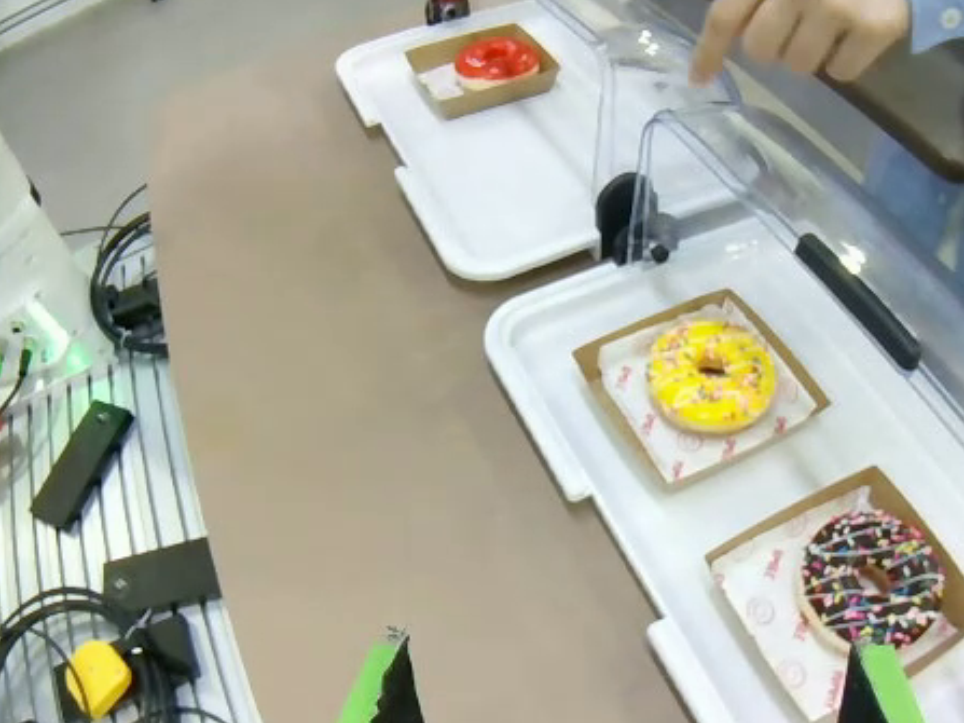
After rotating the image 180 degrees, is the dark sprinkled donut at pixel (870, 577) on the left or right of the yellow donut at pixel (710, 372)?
left
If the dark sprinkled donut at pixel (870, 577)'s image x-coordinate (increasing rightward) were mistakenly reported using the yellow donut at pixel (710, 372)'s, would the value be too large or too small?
too small
